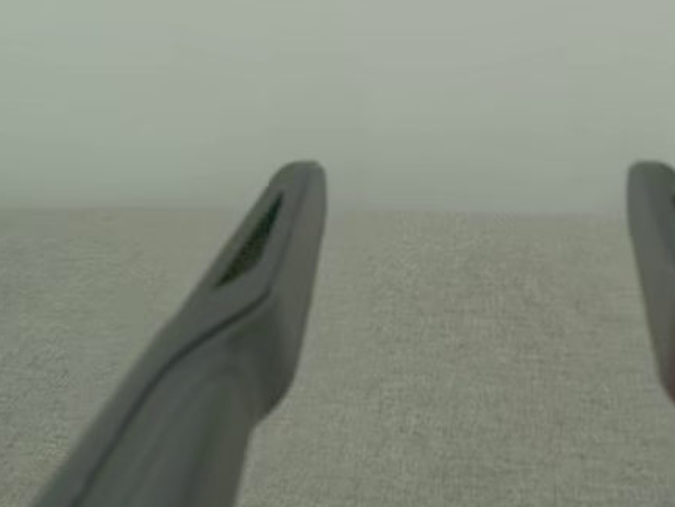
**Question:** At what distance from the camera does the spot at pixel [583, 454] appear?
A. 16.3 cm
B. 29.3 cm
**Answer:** B

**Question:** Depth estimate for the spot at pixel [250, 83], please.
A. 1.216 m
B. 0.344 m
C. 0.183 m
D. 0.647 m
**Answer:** D

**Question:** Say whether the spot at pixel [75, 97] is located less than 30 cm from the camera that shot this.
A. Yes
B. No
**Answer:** B

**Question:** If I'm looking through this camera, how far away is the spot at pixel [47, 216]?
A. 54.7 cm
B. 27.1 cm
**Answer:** A

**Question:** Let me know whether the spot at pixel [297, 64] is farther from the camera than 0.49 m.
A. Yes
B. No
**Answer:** A

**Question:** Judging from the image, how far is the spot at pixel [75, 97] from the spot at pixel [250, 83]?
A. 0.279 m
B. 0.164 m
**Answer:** B

